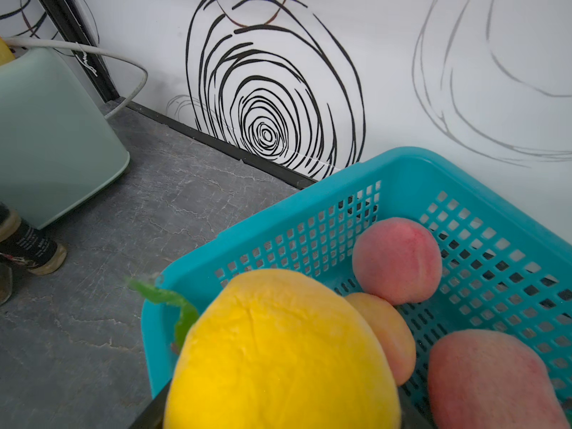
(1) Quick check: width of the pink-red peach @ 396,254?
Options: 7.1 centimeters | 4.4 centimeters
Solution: 7.1 centimeters
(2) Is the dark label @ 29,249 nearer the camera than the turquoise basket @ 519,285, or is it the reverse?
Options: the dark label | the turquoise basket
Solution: the turquoise basket
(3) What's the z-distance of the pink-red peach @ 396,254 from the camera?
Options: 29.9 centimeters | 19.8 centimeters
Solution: 19.8 centimeters
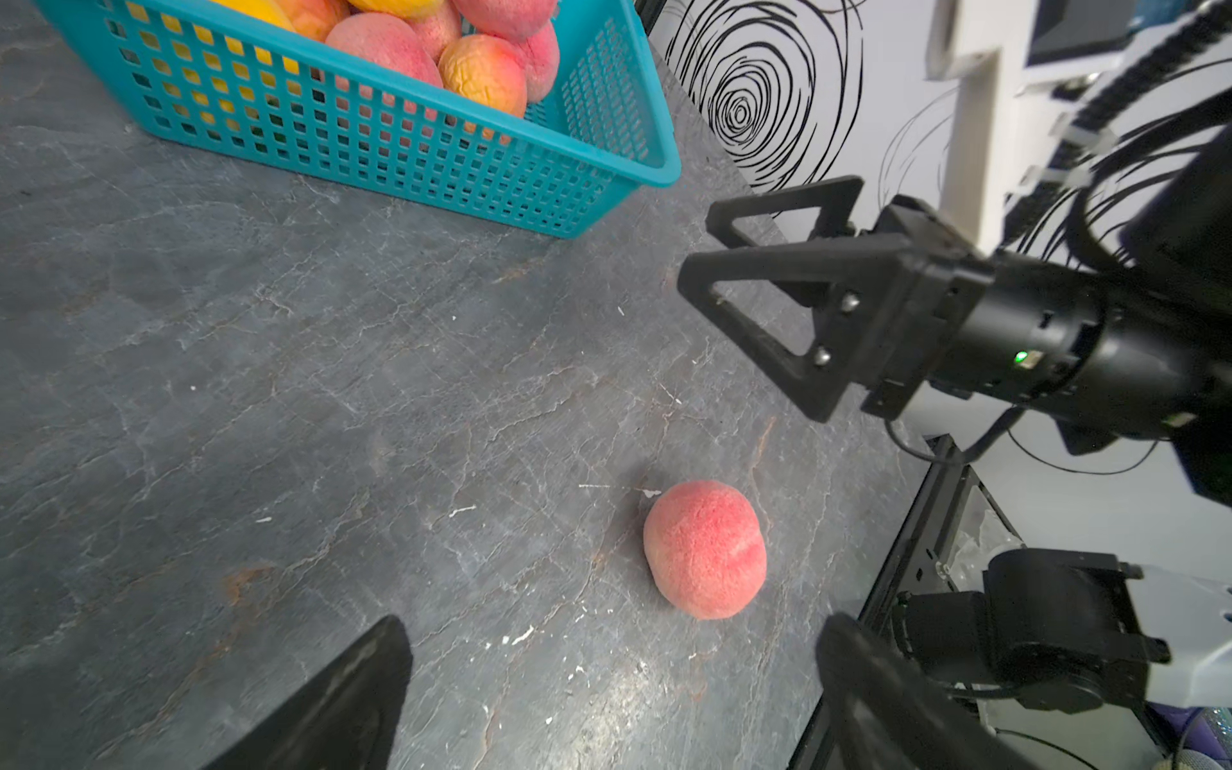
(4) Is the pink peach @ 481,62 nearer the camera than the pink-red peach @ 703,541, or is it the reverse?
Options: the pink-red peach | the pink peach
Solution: the pink-red peach
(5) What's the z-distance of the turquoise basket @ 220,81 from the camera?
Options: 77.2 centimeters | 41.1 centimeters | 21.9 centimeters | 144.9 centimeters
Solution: 21.9 centimeters
